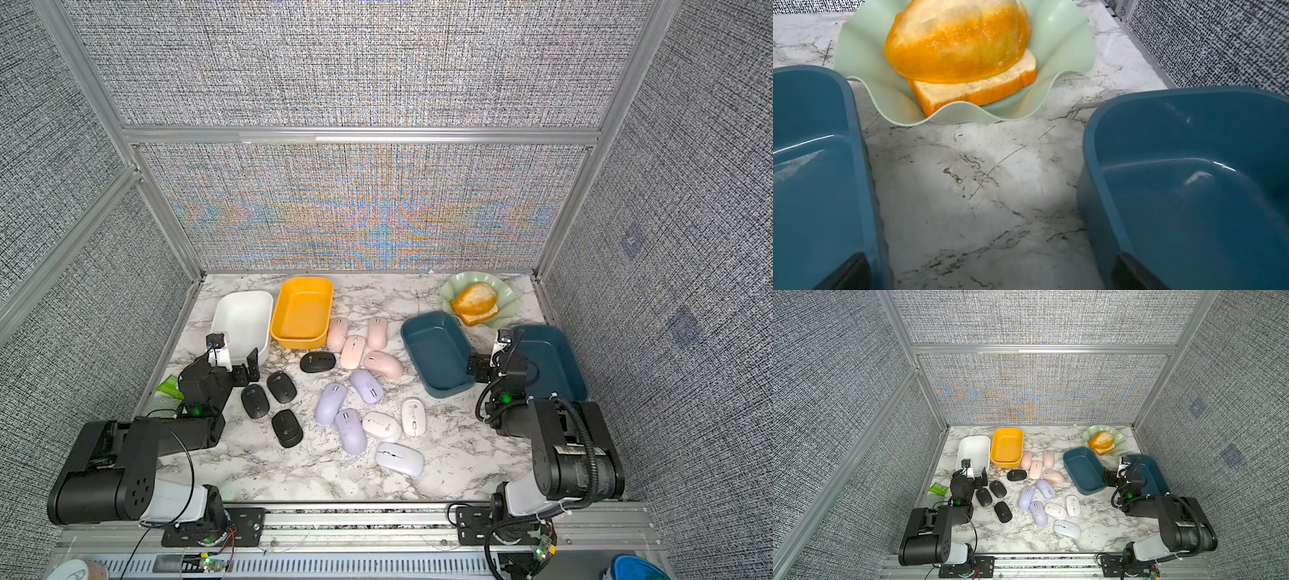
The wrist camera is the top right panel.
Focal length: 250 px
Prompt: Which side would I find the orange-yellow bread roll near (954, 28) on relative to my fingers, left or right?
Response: Left

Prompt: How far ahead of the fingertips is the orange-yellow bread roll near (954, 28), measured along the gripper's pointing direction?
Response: About 14.0 centimetres

